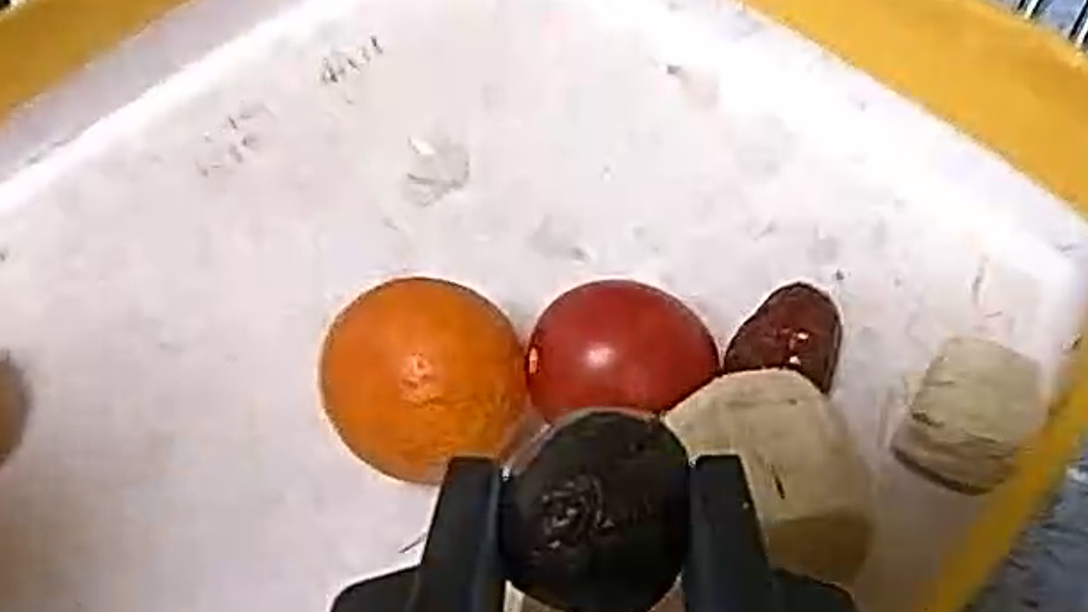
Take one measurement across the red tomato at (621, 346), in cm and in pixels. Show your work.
Actual span ≈ 3.0 cm
Opposite edges: (526, 353), (712, 341)
Apparent span = √((712 − 526)² + (353 − 341)²) = 186 px
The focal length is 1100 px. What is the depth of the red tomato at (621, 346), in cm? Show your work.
Depth = focal length × actual span / apparent span = 1100 × 3.0 / 186 = 17.7 cm
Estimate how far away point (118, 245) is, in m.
0.235
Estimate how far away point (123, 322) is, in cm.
22.0
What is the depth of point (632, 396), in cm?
17.4
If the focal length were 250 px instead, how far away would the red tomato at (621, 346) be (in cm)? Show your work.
Depth = focal length × actual span / apparent span = 250 × 3.0 / 186 = 4.0 cm
